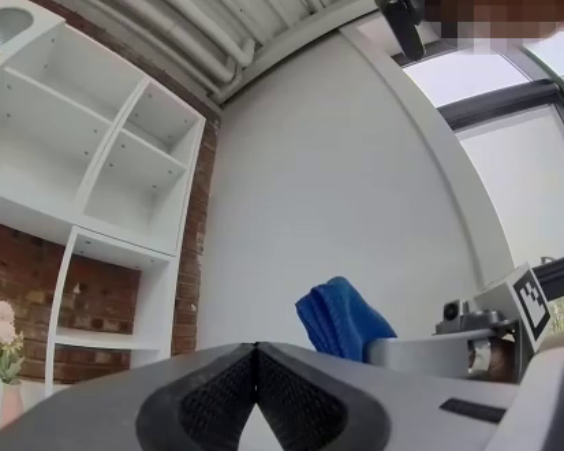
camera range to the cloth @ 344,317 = 0.129 metres
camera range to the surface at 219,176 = 1.197 metres
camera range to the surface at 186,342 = 0.776 metres
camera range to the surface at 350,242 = 0.655 metres
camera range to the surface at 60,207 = 0.305 metres
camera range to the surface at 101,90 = 0.563 metres
